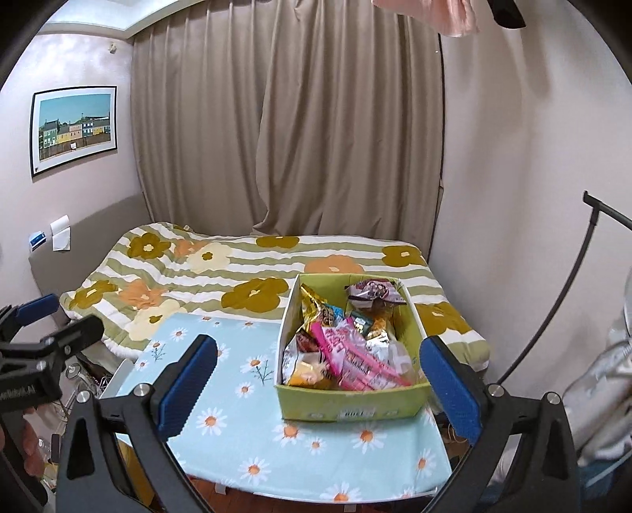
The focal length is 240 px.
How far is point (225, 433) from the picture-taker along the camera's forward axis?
1.096ft

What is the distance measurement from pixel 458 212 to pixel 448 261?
0.303 metres

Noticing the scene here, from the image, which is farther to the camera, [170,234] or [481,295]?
[170,234]

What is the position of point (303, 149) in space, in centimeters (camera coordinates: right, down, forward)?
(-7.5, -72.9, 134.9)

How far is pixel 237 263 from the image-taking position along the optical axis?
50.18 inches

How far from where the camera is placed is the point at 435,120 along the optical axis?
1.131 m

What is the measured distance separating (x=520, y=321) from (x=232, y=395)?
3.044ft

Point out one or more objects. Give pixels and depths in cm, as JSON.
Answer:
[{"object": "green snack box", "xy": [351, 406], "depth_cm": 31.7}]

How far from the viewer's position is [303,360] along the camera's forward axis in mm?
344

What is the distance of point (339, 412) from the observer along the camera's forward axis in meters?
0.329

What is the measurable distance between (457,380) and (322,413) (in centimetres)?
32.1

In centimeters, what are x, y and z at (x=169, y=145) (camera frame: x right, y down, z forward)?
(-108.1, -90.1, 136.1)

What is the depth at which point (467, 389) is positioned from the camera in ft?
0.224

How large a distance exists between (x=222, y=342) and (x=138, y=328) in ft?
1.764

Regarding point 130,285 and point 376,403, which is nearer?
point 376,403

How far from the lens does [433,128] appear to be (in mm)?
1163

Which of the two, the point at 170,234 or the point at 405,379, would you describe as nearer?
the point at 405,379

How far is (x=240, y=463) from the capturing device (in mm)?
285
